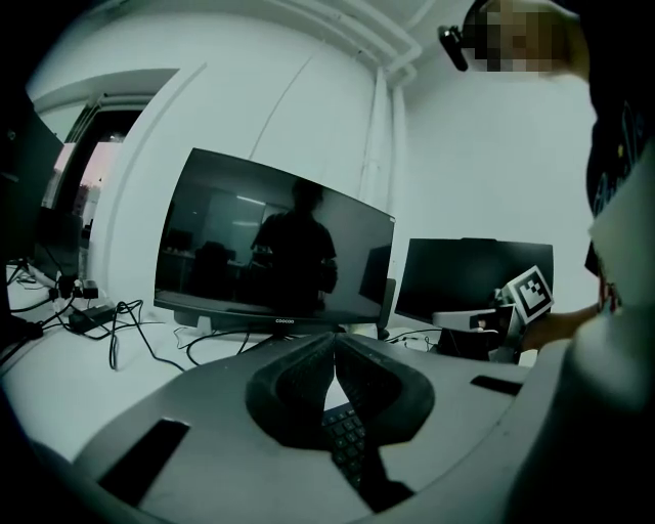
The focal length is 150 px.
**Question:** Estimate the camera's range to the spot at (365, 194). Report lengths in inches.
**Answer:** approximately 26 in

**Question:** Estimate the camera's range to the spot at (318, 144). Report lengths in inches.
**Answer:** approximately 25 in

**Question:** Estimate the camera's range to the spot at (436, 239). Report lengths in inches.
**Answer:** approximately 21 in

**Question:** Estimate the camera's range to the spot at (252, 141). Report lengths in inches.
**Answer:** approximately 19 in

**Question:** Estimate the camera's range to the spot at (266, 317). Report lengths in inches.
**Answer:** approximately 13 in

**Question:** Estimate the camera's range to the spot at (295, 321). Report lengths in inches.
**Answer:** approximately 14 in

